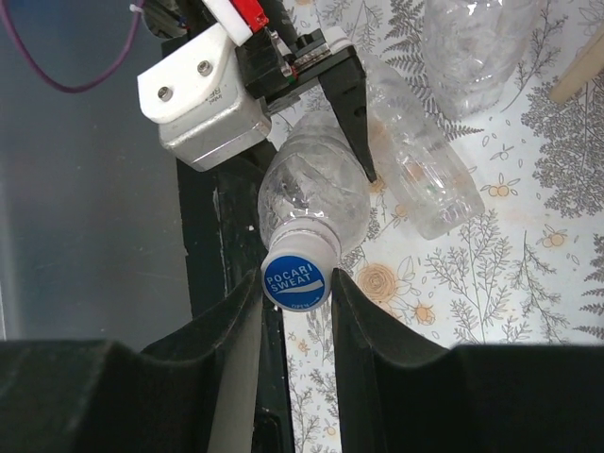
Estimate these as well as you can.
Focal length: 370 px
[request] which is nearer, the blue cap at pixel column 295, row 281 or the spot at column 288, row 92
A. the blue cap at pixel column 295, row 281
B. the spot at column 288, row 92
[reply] A. the blue cap at pixel column 295, row 281
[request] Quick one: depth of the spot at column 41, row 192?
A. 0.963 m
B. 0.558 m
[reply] B. 0.558 m
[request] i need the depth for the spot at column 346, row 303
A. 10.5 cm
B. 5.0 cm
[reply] A. 10.5 cm
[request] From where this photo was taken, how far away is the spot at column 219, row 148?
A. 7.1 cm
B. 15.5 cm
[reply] B. 15.5 cm
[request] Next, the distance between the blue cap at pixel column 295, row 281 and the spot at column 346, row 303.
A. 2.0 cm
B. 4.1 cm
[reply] B. 4.1 cm
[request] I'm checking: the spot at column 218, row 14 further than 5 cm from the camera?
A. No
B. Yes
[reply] B. Yes
